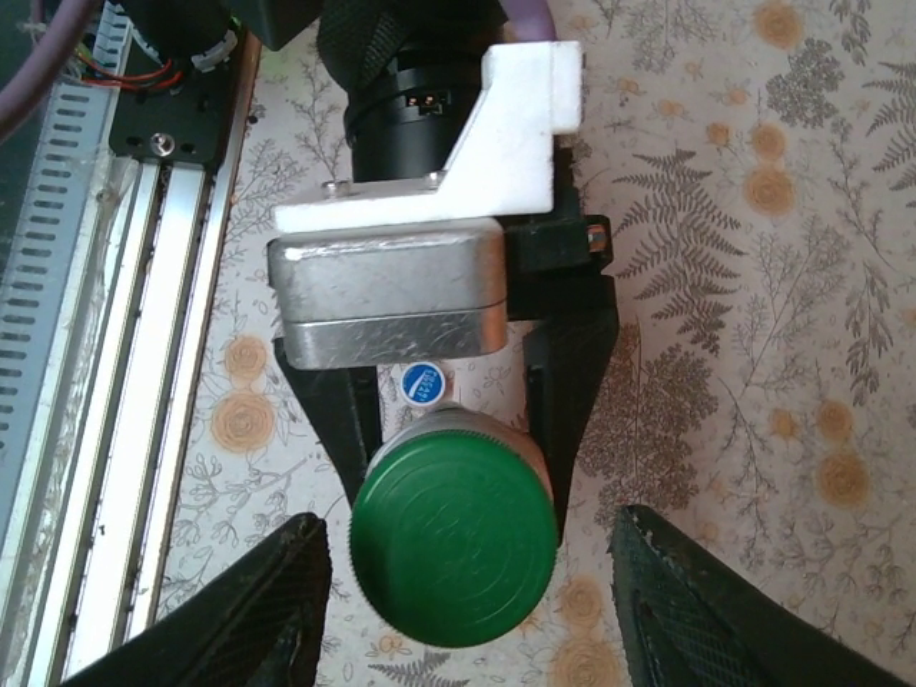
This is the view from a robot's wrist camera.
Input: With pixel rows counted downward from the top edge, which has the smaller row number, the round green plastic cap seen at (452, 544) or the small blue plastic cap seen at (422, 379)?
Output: The small blue plastic cap.
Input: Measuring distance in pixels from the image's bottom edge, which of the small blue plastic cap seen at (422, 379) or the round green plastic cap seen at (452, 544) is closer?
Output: The round green plastic cap.
